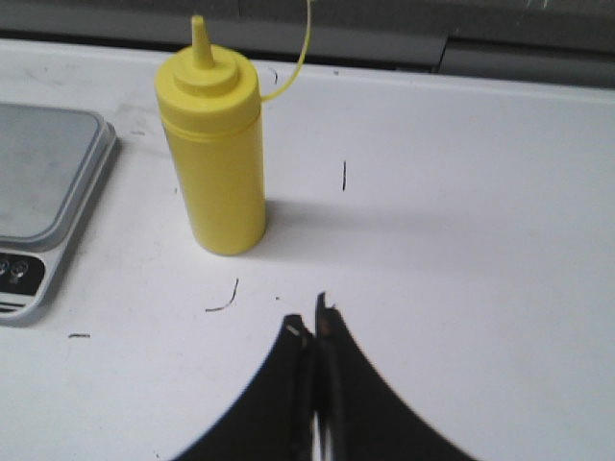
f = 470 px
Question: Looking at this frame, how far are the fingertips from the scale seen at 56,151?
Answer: Approximately 36.9 cm.

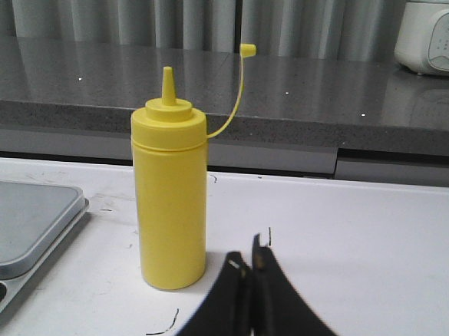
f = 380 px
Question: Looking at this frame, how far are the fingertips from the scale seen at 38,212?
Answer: Approximately 35.9 cm.

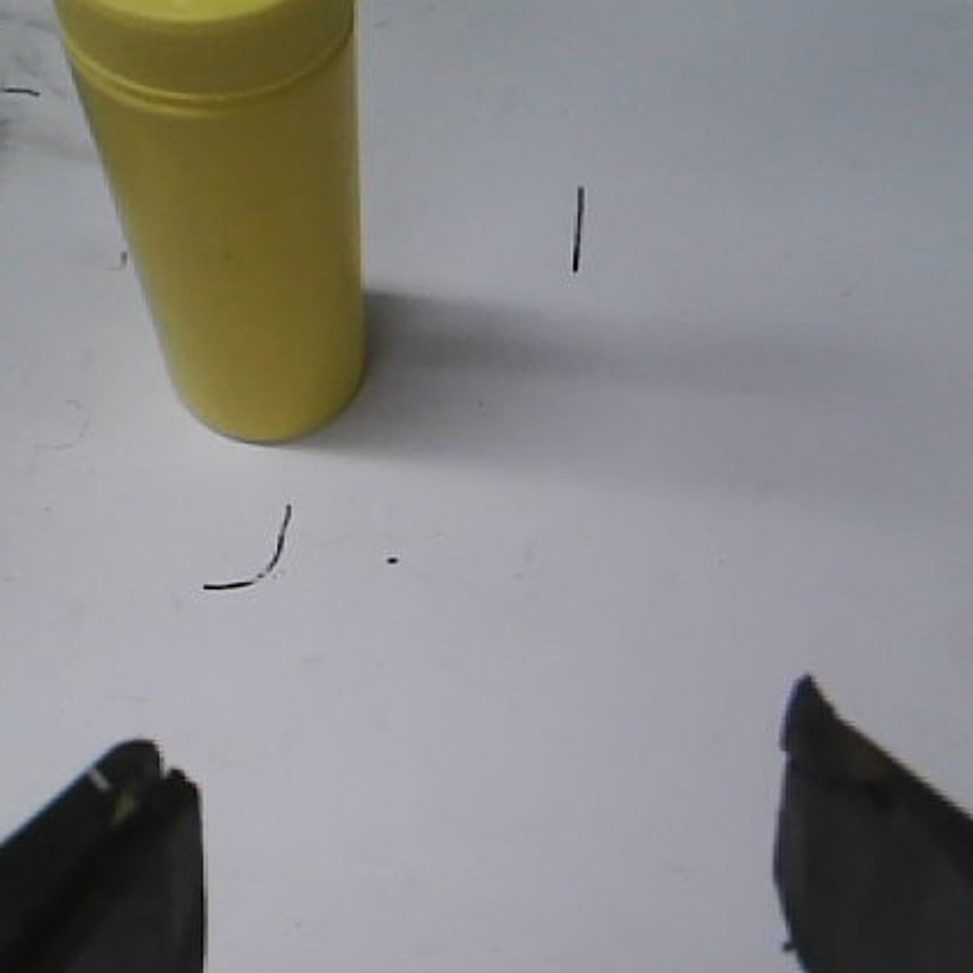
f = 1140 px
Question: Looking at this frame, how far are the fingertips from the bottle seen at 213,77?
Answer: Approximately 17.0 cm.

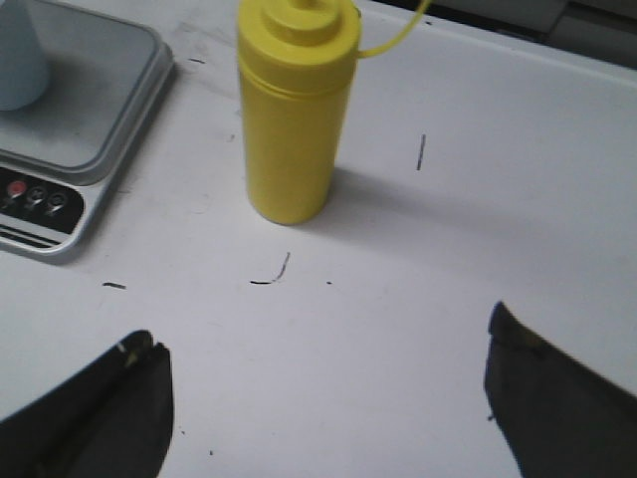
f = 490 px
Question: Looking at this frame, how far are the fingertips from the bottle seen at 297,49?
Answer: Approximately 16.1 cm.

